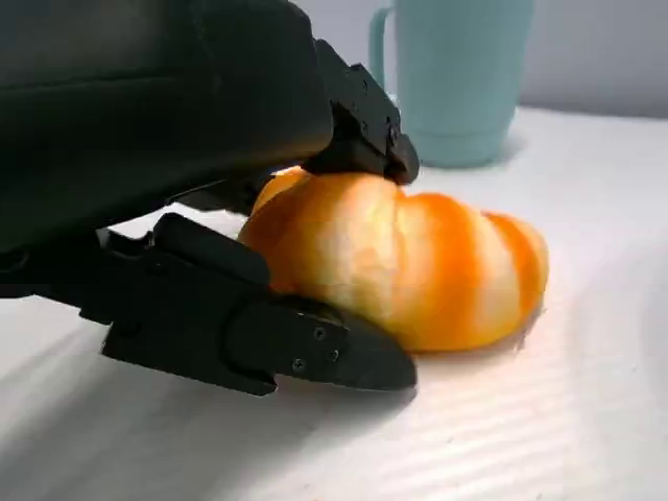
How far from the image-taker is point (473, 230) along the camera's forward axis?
0.398 feet

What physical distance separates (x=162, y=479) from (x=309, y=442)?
1.51 inches

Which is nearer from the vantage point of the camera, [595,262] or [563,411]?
[563,411]

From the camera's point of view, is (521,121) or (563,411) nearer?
(563,411)

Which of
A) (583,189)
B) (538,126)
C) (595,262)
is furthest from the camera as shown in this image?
(538,126)

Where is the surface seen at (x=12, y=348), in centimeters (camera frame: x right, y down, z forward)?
(-12.4, 3.6, 15.3)

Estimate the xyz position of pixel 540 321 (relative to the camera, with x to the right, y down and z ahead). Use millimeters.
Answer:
(68, 24, 139)

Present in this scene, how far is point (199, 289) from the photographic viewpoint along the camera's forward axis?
0.082m

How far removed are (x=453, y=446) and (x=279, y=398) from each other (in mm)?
51

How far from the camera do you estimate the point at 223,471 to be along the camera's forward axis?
0.343 feet

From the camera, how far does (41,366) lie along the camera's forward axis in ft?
0.469

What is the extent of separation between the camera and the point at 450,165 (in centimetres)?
25.4

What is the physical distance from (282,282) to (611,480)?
3.64 inches

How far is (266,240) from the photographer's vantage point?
0.383 ft

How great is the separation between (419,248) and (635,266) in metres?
0.102

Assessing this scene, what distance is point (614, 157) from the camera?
0.828 feet

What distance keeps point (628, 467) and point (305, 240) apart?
0.096 metres

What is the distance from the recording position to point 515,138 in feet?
0.972

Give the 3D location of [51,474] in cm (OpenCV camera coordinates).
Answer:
(-7.7, 5.9, 10.8)

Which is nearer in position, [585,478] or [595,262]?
[585,478]

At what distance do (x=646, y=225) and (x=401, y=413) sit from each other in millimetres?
150

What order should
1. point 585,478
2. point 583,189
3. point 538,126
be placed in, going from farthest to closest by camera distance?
point 538,126 → point 583,189 → point 585,478

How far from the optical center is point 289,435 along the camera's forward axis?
0.111m
